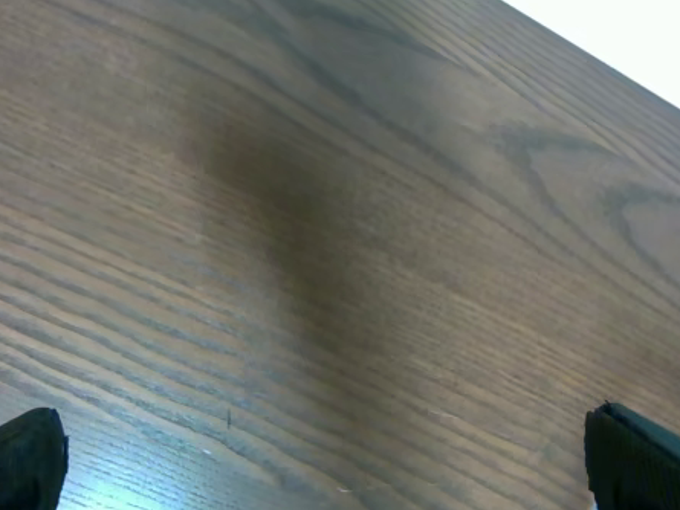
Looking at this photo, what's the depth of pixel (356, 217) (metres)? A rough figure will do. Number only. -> 0.30
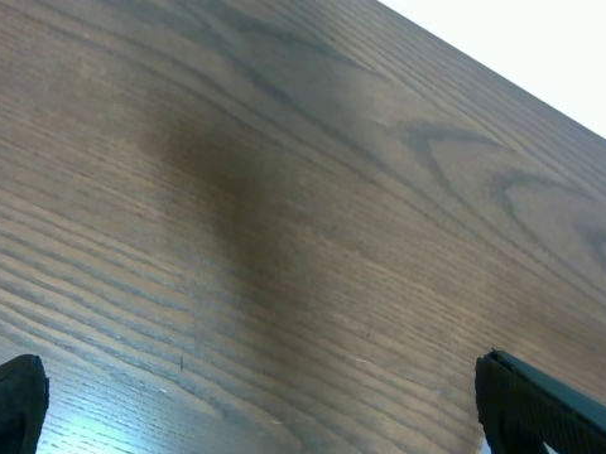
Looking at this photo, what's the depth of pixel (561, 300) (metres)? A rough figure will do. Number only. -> 0.37
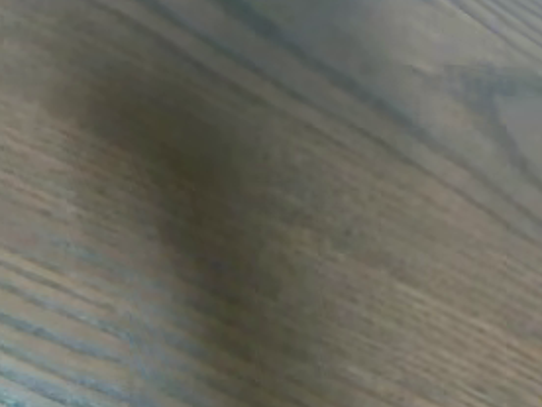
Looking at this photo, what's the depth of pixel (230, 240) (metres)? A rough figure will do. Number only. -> 0.29
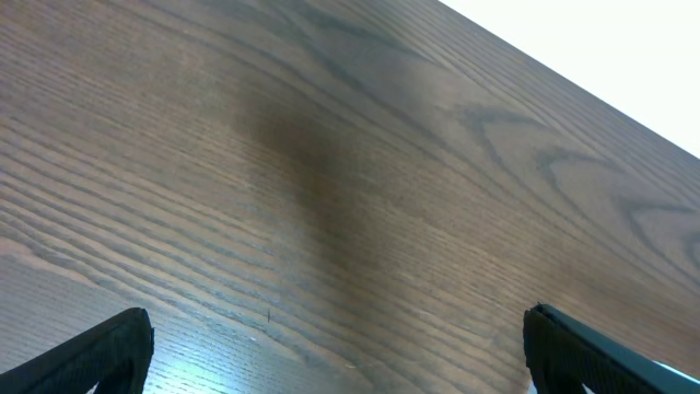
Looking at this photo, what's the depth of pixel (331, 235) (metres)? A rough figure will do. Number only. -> 0.29
